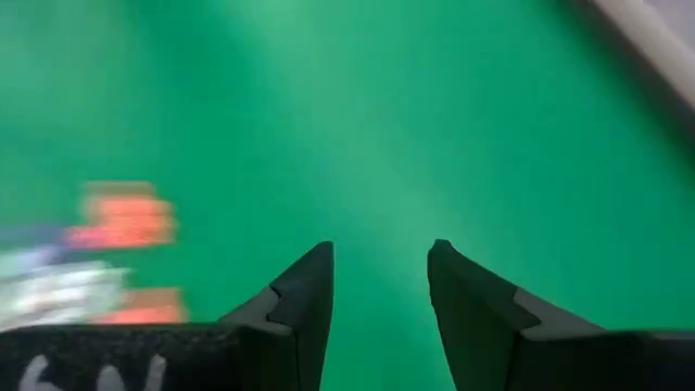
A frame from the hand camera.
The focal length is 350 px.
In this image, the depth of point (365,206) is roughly 27.1 centimeters.
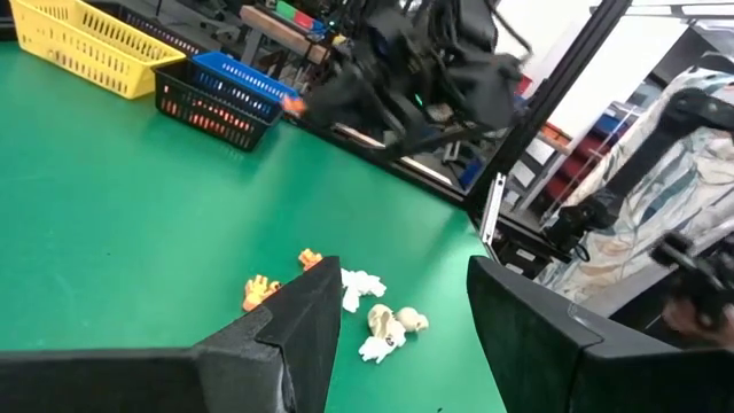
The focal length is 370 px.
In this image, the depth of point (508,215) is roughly 83.4 centimeters.
